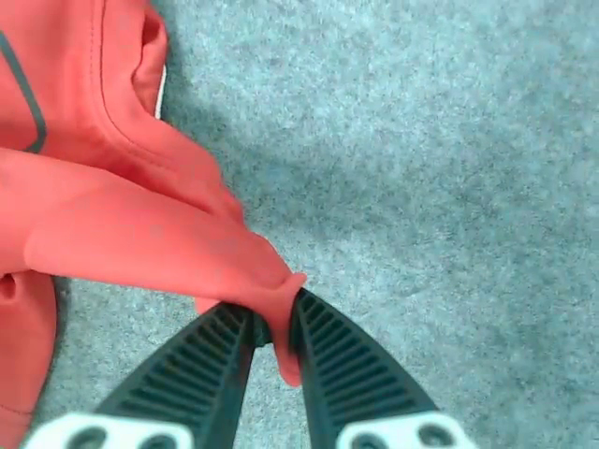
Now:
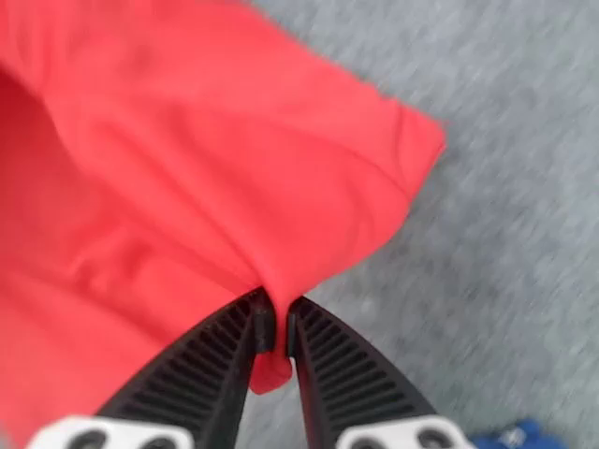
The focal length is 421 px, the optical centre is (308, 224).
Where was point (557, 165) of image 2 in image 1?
out of view
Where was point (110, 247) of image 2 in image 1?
hidden
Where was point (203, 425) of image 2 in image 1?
on the gripper
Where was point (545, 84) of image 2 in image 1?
out of view
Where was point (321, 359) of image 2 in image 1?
on the gripper
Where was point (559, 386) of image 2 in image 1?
out of view
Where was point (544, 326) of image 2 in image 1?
out of view
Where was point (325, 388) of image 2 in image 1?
on the gripper
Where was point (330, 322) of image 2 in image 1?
on the gripper
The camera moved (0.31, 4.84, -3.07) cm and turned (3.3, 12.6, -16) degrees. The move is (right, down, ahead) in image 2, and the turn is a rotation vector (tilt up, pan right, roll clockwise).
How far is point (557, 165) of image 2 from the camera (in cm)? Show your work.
Same point in image 1: out of view, so can't triangulate
Estimated depth ≈ 27.0 cm
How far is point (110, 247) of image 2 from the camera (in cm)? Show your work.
Same point in image 1: hidden, so can't triangulate
Estimated depth ≈ 21.3 cm
